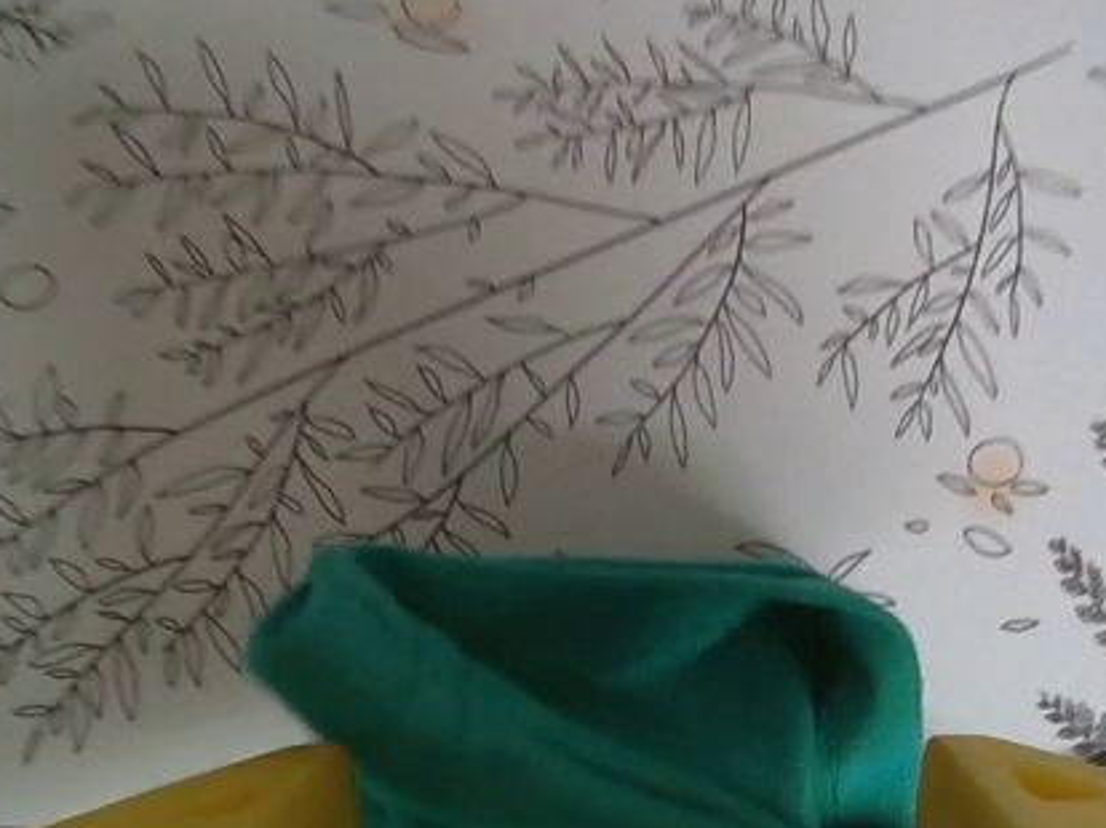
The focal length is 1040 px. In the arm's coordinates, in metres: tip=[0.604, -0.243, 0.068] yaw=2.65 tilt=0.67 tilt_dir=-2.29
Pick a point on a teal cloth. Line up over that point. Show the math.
Teal cloth: pixel (645, 770)
Where the gripper would land: (621, 767)
Error right in the image ≈ 0.004 m
Error up in the image ≈ -0.001 m
Image right, in the arm's axes = (cos(yaw), sin(yaw)) = (cos(2.65), sin(2.65)) = (-0.882, 0.472)
Image up, in the arm's axes = (-sin(yaw), cos(yaw)) = (-0.472, -0.882)
Move = error right * image right + error up * image up = 0.004 * (-0.882, 0.472) + (-0.001) * (-0.472, -0.882) = (-0.003, 0.003) m
Target = tip + move = (0.604, -0.243) + (-0.003, 0.003) = (0.601, -0.240) m
Length of the move = sqrt((-0.003)^2 + 0.003^2) = 0.004 m
Lined up already (within 0.02 m)? 0.004 < 0.02, so yes
